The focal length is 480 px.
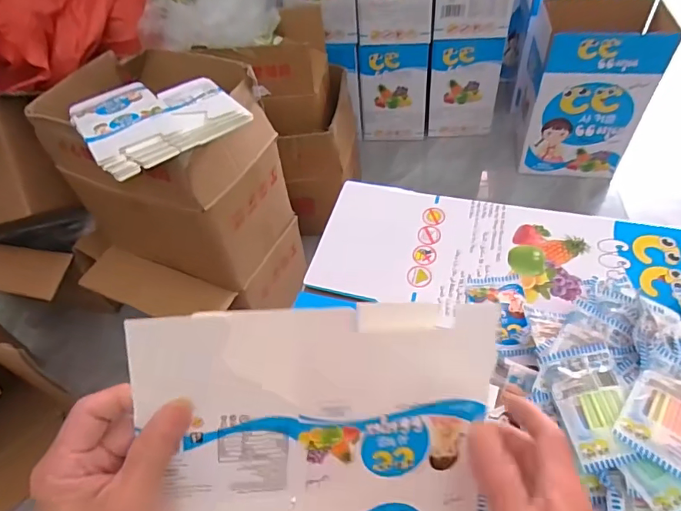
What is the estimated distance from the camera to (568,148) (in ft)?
4.653

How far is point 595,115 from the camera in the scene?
52.04 inches

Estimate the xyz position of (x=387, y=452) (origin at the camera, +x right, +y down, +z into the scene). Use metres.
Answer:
(0.034, 0.141, 0.341)

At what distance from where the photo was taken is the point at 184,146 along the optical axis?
2.470 feet

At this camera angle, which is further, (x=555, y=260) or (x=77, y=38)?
(x=77, y=38)

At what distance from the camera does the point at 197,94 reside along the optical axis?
32.78 inches

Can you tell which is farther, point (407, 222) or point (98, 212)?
point (98, 212)

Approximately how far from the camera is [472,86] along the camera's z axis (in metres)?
1.493

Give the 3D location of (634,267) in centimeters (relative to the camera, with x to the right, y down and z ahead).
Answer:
(36.0, 1.5, 58.3)

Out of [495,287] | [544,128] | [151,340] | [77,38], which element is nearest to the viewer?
[151,340]

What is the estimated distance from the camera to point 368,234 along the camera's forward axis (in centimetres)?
64.7

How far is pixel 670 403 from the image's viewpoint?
40.3 cm

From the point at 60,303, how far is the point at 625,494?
118.2cm

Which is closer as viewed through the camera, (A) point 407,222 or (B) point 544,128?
(A) point 407,222

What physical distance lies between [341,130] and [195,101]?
0.455 meters

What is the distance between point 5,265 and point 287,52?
2.894 ft

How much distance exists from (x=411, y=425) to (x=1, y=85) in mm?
1241

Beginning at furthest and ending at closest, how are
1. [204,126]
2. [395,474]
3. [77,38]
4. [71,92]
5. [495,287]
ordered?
[77,38] → [71,92] → [204,126] → [495,287] → [395,474]

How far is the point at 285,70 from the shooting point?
44.09 inches

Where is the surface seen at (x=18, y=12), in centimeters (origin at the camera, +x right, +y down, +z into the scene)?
(-68.4, -51.6, 101.3)

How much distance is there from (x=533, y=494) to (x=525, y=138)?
4.321 feet

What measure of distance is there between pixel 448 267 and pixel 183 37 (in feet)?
2.803

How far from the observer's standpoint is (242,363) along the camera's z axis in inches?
11.96
